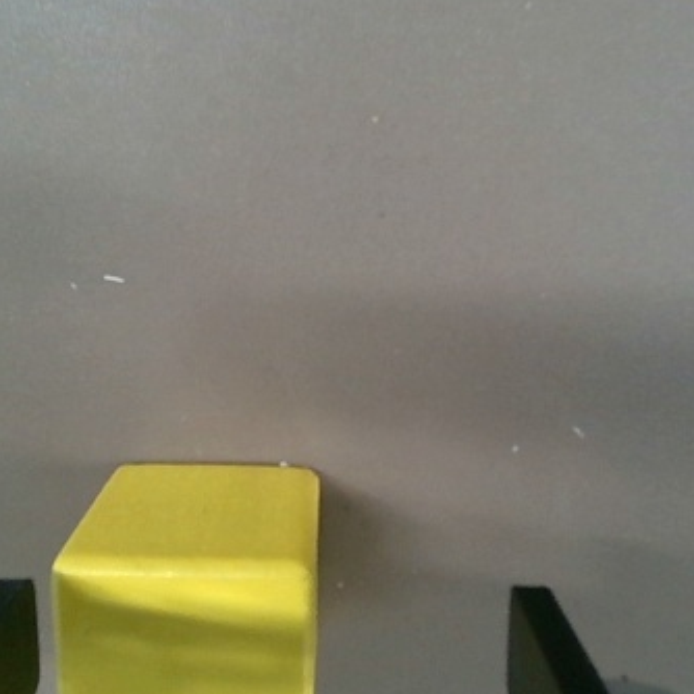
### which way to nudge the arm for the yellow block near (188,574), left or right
Left

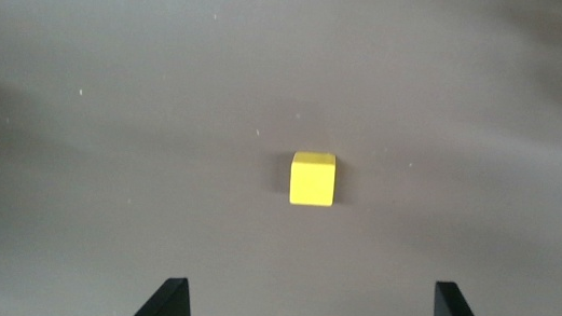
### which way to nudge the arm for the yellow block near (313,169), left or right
Left

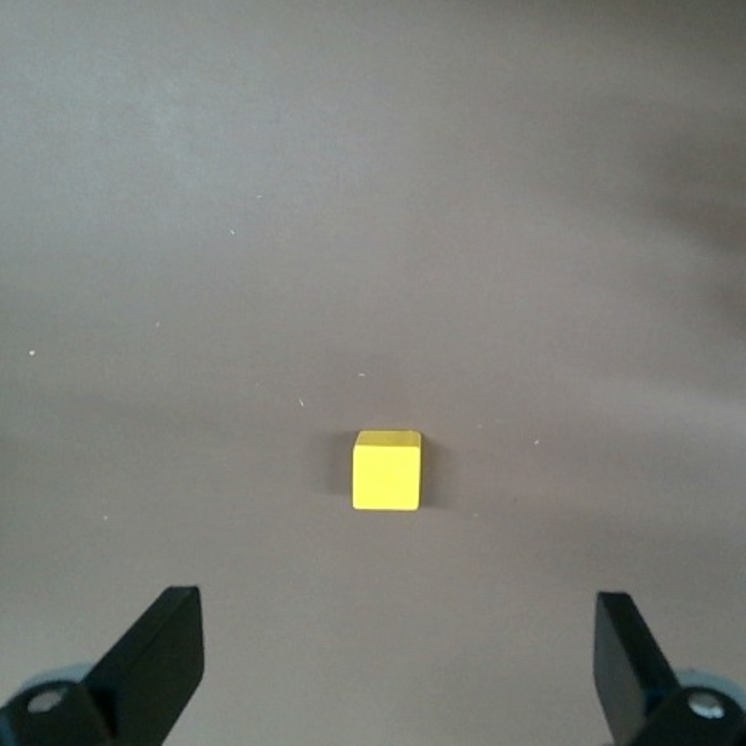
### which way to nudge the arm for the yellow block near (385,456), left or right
Left

